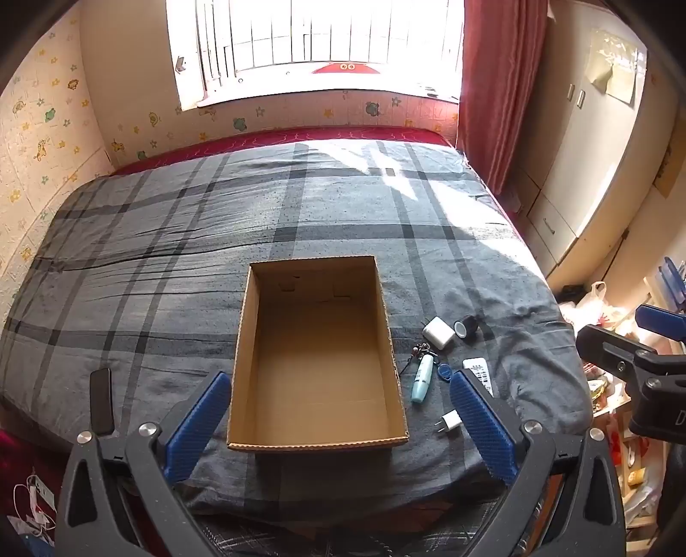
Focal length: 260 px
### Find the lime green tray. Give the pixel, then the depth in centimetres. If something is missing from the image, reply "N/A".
N/A

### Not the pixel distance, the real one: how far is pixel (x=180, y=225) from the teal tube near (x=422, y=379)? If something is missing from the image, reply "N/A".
77.2 centimetres.

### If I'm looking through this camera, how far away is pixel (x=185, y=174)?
84.3 centimetres.

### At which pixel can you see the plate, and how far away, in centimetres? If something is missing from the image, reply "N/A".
N/A

